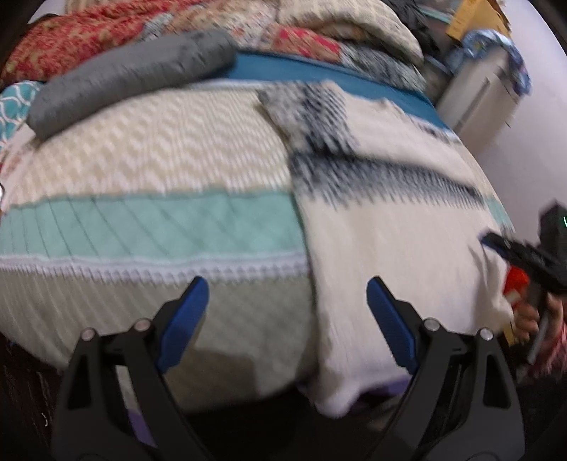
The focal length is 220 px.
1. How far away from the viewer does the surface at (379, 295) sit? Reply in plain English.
Close to 94 mm.
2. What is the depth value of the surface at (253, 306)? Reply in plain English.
I'd say 150 mm.
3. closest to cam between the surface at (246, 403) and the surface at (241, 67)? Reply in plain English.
The surface at (246, 403), by the look of it.
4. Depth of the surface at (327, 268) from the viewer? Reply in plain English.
Around 176 mm.
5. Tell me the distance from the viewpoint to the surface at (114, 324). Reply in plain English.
The camera is 112 mm from the surface at (114, 324).
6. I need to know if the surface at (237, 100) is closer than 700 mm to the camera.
yes
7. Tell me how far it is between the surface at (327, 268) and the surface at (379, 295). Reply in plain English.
Just about 83 mm.
